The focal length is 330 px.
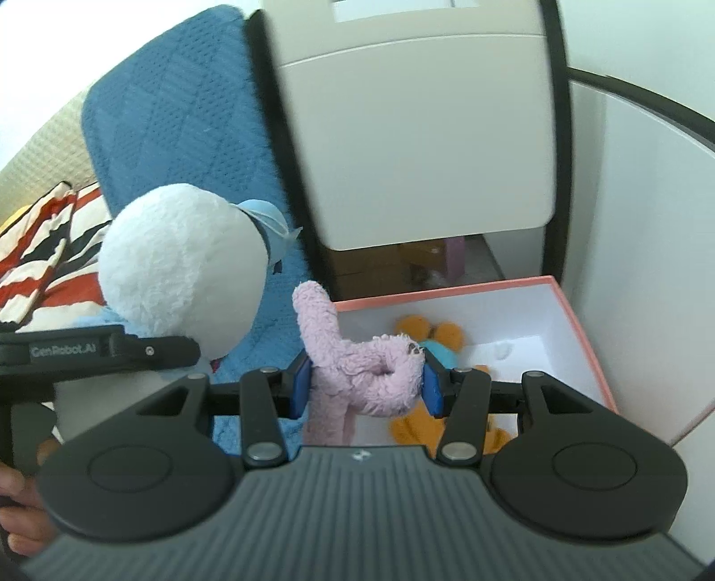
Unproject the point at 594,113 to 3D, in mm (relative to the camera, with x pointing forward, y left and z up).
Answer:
(312, -314, 209)

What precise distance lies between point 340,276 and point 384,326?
8.9cm

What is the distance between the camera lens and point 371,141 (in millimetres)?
314

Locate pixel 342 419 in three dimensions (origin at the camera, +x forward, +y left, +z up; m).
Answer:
(0.112, 0.006, -0.056)

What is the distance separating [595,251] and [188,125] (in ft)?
1.910

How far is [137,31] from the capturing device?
68.9 centimetres

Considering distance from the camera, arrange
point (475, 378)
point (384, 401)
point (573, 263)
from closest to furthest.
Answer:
point (475, 378)
point (384, 401)
point (573, 263)

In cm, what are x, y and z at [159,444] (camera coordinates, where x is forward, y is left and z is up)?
(4.9, 4.0, -3.5)

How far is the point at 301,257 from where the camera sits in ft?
1.308

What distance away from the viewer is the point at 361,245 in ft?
1.276

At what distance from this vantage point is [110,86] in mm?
306

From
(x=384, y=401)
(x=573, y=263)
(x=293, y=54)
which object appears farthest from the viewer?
(x=573, y=263)

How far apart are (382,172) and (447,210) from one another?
83 millimetres

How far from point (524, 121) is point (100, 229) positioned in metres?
0.841

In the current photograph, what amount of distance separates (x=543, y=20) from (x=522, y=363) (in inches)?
16.41

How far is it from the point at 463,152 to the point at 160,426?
331 mm

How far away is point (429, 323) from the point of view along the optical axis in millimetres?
415

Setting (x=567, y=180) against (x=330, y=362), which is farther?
(x=567, y=180)

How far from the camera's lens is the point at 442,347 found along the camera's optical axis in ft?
1.272

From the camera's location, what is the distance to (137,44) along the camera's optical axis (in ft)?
2.337

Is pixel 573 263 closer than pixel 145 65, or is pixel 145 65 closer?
pixel 145 65

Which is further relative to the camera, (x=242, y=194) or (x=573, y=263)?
(x=573, y=263)

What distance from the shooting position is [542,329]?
0.393m
